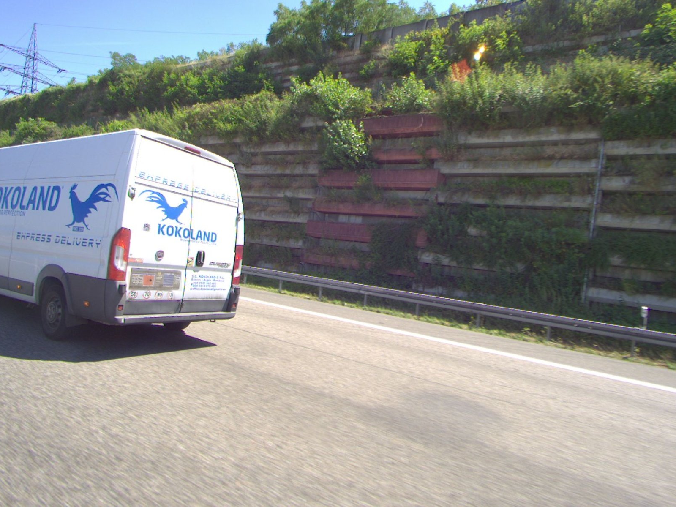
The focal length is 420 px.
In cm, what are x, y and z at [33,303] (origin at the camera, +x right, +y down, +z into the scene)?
(-422, 67, 592)

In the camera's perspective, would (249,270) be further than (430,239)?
No

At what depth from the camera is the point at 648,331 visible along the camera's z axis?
11946mm

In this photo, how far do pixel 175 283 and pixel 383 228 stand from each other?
14276mm

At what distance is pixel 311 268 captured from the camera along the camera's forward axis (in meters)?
20.3

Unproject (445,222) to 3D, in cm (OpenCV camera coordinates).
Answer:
(430, -117, 1646)

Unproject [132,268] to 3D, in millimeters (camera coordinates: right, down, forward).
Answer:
(-2256, 165, 4661)

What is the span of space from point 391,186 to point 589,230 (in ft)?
26.4

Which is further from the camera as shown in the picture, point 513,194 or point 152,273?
point 513,194

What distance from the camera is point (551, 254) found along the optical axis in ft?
46.2

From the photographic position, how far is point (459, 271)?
15.6 metres

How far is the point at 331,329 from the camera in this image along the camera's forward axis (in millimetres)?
9164

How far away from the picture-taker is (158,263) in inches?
174

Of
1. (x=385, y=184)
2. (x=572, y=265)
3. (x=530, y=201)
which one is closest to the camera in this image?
(x=572, y=265)

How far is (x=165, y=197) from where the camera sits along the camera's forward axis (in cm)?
452

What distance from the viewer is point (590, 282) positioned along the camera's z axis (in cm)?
1353

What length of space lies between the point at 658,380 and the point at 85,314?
384 inches

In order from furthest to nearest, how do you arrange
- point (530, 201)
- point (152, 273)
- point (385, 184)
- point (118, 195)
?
point (385, 184) > point (530, 201) > point (118, 195) > point (152, 273)

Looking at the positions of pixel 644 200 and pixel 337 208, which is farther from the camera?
pixel 337 208

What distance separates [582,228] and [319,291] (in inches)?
399

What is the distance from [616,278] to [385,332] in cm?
945

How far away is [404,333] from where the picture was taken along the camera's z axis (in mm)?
10400

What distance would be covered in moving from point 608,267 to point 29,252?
15058 millimetres
